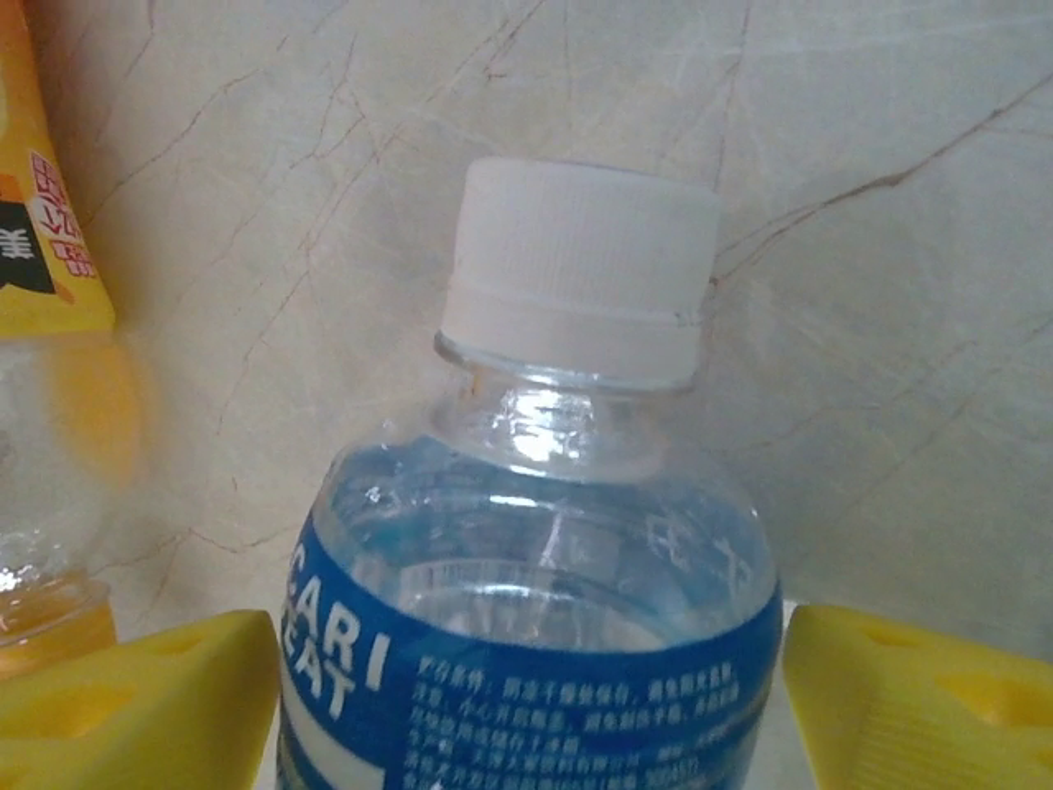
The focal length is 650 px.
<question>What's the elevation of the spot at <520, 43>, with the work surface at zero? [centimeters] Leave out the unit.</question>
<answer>0.0</answer>
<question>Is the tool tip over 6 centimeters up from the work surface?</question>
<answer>no</answer>
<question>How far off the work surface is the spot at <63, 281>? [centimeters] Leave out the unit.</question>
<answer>2.2</answer>
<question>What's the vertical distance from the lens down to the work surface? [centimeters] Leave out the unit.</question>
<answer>10.7</answer>
